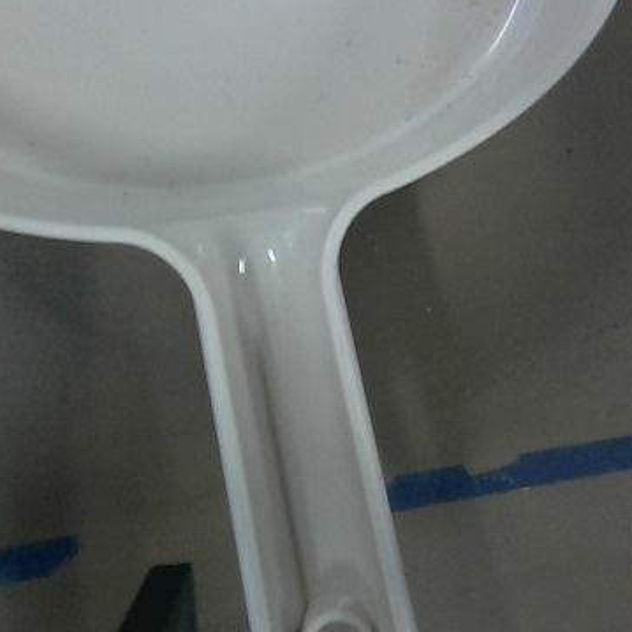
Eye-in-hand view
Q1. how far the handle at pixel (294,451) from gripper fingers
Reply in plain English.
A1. Distance from the claw tips to the handle at pixel (294,451) is estimated at 36 millimeters.

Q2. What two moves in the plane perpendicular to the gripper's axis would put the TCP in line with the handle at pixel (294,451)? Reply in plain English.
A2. To center the handle at pixel (294,451) on the tool axis, the gripper moves 24 millimeters to the left and 26 millimeters up.

